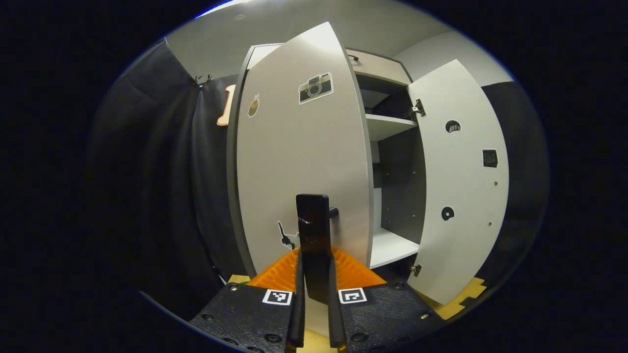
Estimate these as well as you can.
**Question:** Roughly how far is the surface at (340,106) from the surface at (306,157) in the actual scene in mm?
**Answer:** roughly 73 millimetres

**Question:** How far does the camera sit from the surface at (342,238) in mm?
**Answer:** roughly 141 millimetres

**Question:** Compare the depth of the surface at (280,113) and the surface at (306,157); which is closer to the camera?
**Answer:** the surface at (306,157)

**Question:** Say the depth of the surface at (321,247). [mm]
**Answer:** roughly 109 millimetres

